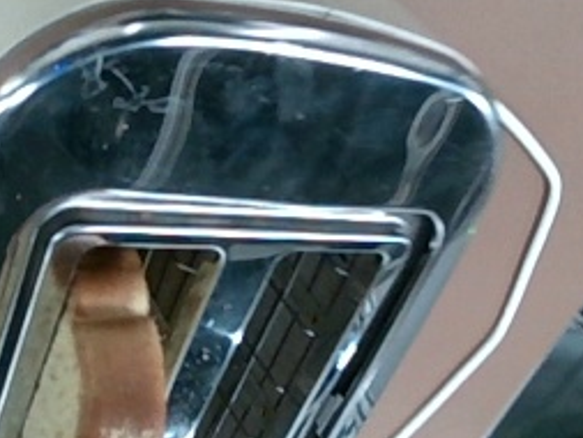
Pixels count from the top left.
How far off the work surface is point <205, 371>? 17.7 centimetres
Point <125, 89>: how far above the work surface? 17.7 centimetres
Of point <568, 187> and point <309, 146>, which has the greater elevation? Point <309, 146>
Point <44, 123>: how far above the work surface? 17.6 centimetres
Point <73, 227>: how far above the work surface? 17.8 centimetres
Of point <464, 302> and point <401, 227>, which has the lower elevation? Point <464, 302>
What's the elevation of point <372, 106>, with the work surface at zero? 17.8 centimetres
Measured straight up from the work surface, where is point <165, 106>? 17.7 centimetres
